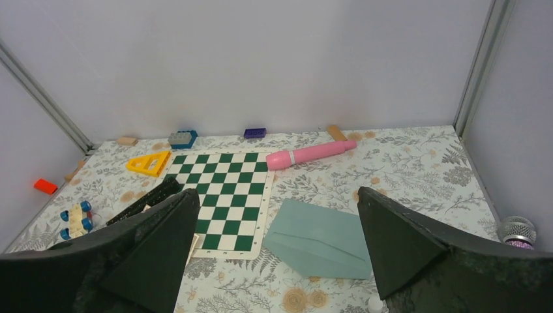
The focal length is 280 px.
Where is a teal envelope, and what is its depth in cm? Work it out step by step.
Location: (315, 238)
Edge pixels: (312, 275), (328, 208)
Size in the image = √((328 − 312)² + (275 − 208)²) = 69 px
Real size ≈ 14.7 cm
Distance = focal length × real size ÷ size in the image = 280 × 14.7 ÷ 69 = 59.7 cm
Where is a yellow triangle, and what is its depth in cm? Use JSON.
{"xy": [139, 164], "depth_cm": 84.3}
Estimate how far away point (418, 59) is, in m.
0.64
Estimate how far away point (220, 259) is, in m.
0.58
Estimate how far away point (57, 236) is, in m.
0.69
